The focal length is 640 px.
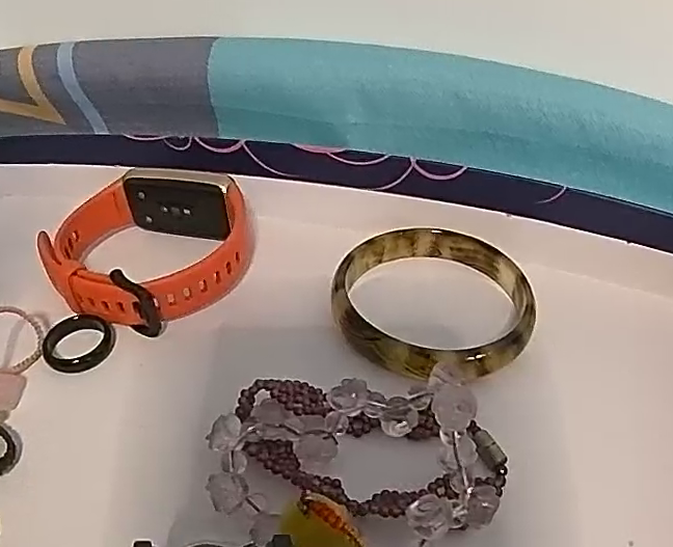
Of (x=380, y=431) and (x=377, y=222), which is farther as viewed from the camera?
(x=377, y=222)

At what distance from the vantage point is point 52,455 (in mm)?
149

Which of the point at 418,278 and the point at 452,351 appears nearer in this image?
the point at 452,351

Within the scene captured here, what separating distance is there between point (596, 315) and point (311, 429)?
104 millimetres

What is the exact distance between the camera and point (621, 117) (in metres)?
0.239

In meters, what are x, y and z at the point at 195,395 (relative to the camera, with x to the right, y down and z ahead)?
(-0.038, 0.033, 0.166)

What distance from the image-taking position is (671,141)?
0.233m

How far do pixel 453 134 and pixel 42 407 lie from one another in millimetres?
192

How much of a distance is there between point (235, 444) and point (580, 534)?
85mm

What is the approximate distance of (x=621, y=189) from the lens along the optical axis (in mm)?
248

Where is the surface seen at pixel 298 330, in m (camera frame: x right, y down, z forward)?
(-0.011, 0.017, 0.186)

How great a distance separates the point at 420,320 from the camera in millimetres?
189

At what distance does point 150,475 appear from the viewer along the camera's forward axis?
0.145m

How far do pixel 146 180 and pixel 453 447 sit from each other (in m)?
0.138

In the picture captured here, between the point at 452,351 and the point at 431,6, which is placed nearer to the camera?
the point at 452,351

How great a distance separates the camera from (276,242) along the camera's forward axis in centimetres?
21.8

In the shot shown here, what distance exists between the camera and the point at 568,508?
0.458ft

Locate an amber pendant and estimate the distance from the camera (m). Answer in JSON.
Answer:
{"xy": [320, 531], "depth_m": 0.115}
